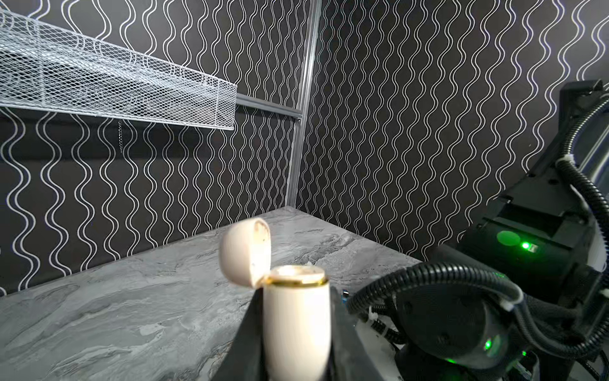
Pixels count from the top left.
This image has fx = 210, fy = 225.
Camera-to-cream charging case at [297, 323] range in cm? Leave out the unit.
6

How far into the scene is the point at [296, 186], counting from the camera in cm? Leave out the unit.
103

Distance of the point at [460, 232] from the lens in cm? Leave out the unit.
66

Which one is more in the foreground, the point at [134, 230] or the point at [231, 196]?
point at [134, 230]

